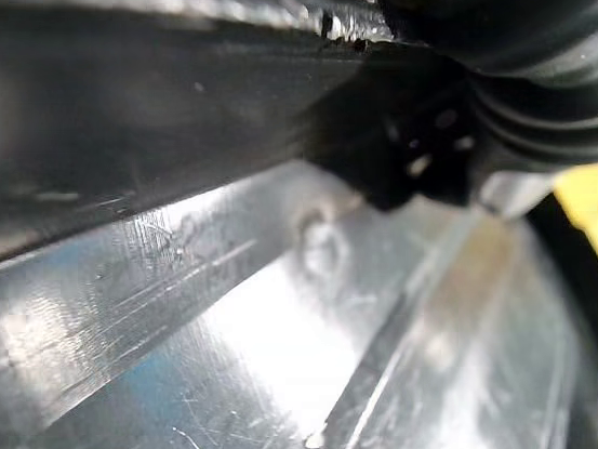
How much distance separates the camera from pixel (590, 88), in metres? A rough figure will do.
0.07 m

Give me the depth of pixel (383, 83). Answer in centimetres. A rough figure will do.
11 cm

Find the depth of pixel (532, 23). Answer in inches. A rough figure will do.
2 in

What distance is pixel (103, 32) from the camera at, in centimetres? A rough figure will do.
6 cm

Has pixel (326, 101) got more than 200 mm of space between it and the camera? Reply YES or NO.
NO

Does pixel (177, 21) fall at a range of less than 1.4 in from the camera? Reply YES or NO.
NO

